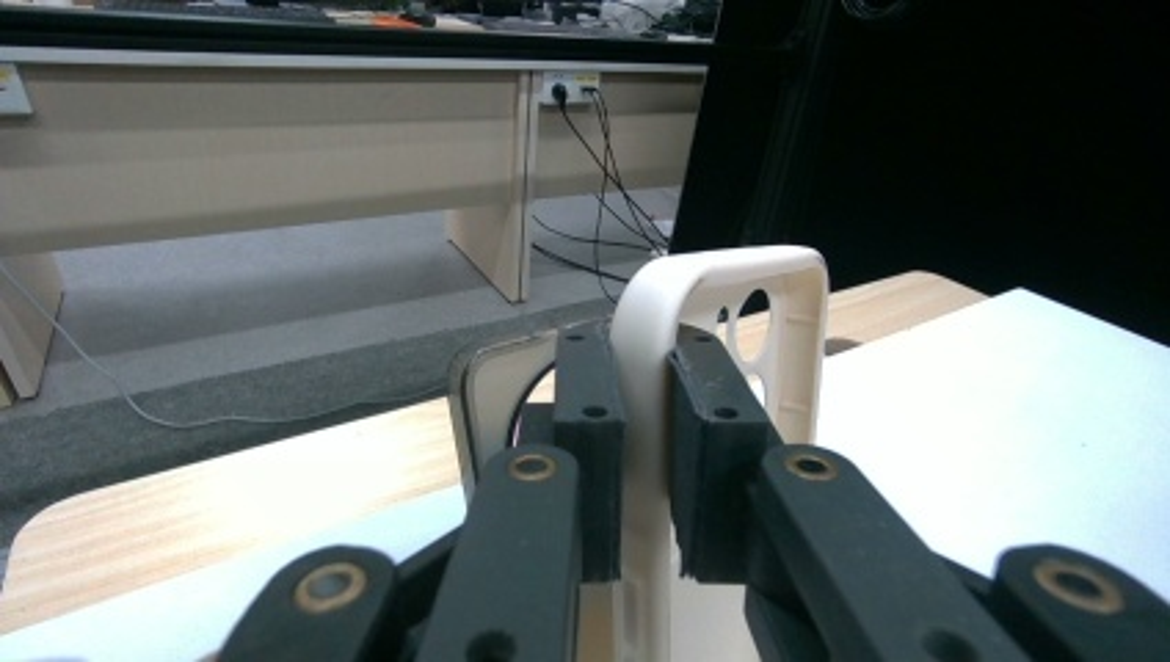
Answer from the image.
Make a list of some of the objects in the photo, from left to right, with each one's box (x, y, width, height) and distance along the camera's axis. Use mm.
- wooden office desk: [0, 273, 982, 359]; 286 mm
- wooden office desk: [0, 44, 704, 361]; 1189 mm
- white power outlet: [538, 72, 64, 33]; 1552 mm
- black panel: [671, 0, 499, 342]; 1086 mm

